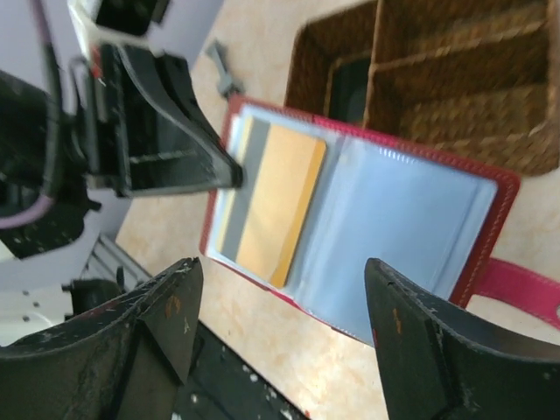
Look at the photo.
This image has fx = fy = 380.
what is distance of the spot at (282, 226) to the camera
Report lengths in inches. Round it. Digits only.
8
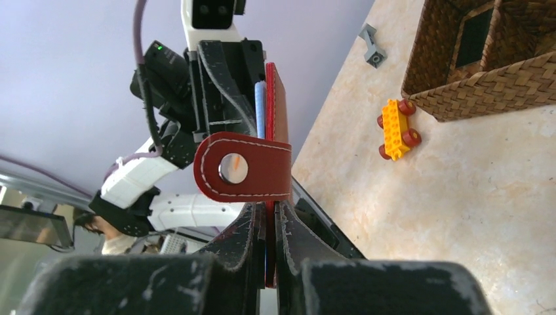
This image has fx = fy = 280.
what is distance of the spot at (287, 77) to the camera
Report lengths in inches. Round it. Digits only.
32
